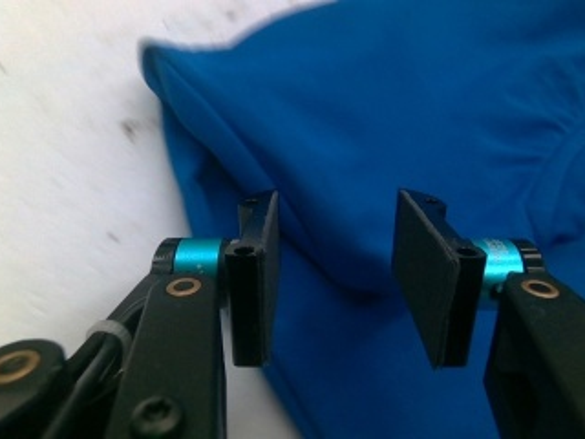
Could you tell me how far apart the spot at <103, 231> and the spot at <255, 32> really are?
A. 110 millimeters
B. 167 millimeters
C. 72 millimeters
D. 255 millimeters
A. 110 millimeters
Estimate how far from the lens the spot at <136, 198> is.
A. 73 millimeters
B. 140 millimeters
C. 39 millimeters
B. 140 millimeters
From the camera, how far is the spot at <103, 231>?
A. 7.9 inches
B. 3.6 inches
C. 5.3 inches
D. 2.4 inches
C. 5.3 inches
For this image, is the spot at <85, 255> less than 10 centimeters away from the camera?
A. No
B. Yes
A. No
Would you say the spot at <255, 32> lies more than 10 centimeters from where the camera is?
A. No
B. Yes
B. Yes
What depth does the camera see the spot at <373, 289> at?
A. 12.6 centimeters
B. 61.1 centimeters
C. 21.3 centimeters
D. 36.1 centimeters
A. 12.6 centimeters
